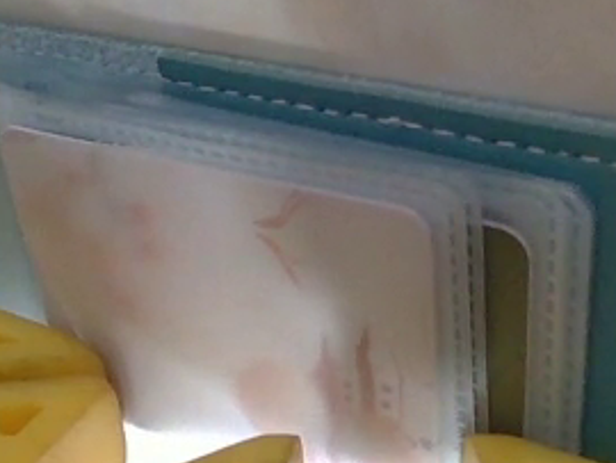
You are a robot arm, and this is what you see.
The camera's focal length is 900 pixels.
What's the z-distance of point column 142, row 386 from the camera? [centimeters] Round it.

11 centimeters.

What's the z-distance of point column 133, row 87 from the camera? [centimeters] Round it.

10 centimeters.

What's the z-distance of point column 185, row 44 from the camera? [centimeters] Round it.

10 centimeters.

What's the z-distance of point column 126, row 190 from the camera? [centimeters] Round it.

10 centimeters.

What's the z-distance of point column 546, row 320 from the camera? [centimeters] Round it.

8 centimeters.

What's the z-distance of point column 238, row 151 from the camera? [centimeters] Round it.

9 centimeters.

